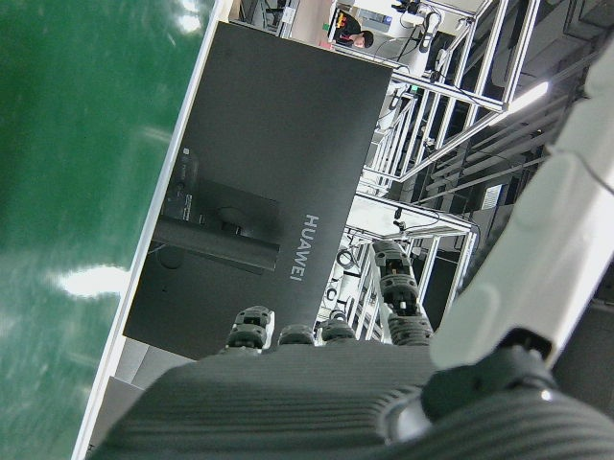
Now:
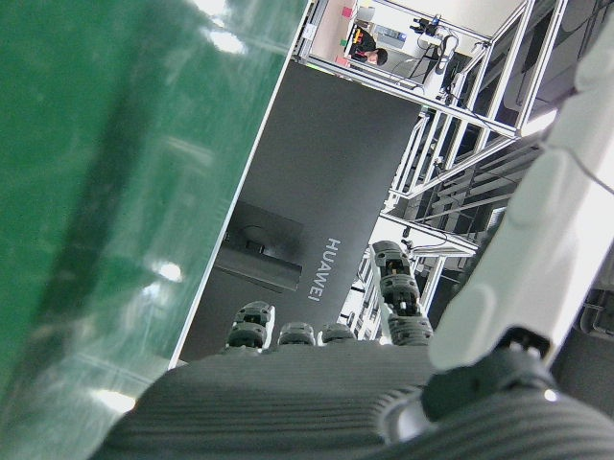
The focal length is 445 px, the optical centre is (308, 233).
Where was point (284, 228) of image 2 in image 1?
[260, 207]
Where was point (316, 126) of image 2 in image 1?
[284, 98]
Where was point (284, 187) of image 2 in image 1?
[257, 165]
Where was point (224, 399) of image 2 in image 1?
on the gripper
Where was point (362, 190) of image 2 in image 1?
[336, 163]
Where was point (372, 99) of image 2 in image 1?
[341, 66]
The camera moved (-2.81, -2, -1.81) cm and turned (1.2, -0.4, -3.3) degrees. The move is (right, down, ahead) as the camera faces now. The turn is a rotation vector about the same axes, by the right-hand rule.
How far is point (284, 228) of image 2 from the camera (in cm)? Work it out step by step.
Same point in image 1: (260, 207)
Lens distortion: small
With the camera's turn undone = (260, 207) rotated by (-1.2, 0.4, 3.3) degrees = (264, 214)
Disparity in x = 264 − 284 = -20 px
Pixels from centre = 264 − 308 = -44 px
Depth = (focal length × move right − pixels from centre × move ahead) ÷ disparity = (445 × (-2.81) − (-44) × (-1.81)) ÷ (-20) = (-1250.45 − 79.64) ÷ (-20) = -1330.09 ÷ (-20) = 66.5 cm
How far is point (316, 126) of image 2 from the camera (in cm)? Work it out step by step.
Same point in image 1: (284, 98)
Lens distortion: small
With the camera's turn undone = (284, 98) rotated by (-1.2, 0.4, 3.3) degrees = (295, 107)
Disparity in x = 295 − 316 = -21 px
Pixels from centre = 295 − 308 = -13 px
Depth = (focal length × move right − pixels from centre × move ahead) ÷ disparity = (445 × (-2.81) − (-13) × (-1.81)) ÷ (-21) = (-1250.45 − 23.53) ÷ (-21) = -1273.98 ÷ (-21) = 60.7 cm
